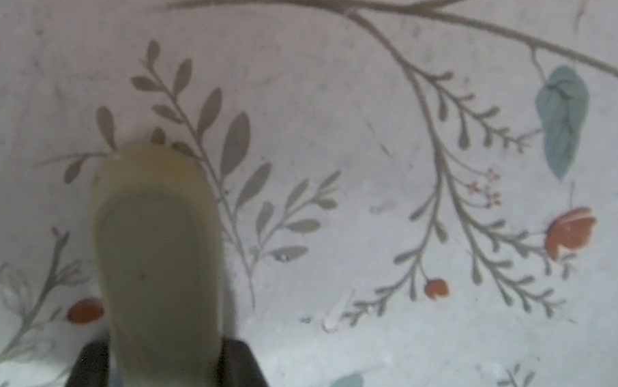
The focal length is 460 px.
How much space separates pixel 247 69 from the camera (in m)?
0.07

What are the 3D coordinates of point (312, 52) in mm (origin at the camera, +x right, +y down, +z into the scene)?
(0, -22, 78)

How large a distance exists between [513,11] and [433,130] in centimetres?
2.3

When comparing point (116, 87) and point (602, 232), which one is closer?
point (116, 87)

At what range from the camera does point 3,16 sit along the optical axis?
0.186ft

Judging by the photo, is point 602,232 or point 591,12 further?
point 602,232

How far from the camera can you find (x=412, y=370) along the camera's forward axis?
122 millimetres

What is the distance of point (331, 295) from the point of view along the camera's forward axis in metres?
0.10

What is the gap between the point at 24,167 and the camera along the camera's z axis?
68 mm

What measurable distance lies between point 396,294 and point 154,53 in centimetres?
7.0

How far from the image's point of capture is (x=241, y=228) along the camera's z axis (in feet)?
0.29

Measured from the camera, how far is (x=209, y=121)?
0.08 m

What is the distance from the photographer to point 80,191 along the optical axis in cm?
7.4

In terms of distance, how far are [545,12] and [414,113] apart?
0.03m

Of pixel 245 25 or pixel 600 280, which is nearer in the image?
pixel 245 25

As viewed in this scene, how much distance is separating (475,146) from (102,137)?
6.9 centimetres

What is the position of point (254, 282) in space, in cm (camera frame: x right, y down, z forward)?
(-1.2, 1.6, 9.5)
